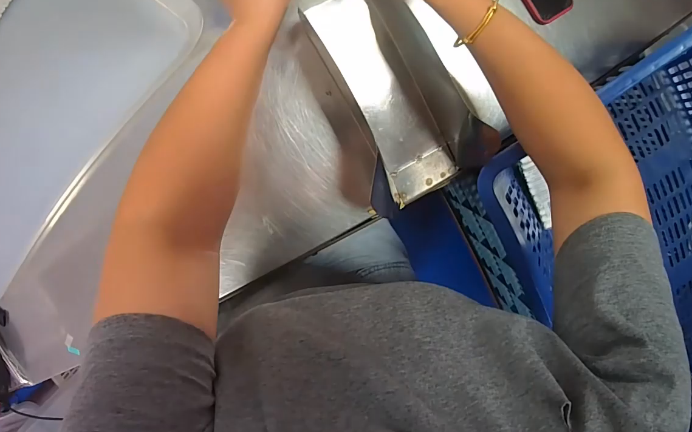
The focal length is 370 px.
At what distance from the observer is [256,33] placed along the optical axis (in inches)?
10.58

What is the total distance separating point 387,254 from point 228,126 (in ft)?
0.992

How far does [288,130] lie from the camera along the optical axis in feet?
1.304

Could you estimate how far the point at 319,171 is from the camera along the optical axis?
0.412 m

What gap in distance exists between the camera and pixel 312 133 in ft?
1.310

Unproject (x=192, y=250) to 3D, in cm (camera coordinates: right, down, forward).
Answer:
(-10.7, 2.6, 24.5)

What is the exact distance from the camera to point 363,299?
0.949ft

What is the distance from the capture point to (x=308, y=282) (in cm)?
45.0

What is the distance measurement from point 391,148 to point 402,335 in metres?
0.219

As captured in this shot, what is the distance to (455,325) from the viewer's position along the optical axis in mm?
247

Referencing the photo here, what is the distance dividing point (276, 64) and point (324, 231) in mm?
197

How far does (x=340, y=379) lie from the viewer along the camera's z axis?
22.2cm

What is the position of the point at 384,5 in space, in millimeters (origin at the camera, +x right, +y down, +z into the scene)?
(46, -222, 349)

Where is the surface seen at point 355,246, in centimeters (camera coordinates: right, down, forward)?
(1.2, 4.0, 48.6)

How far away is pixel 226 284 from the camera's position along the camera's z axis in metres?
0.434

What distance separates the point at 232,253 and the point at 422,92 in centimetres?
28.6
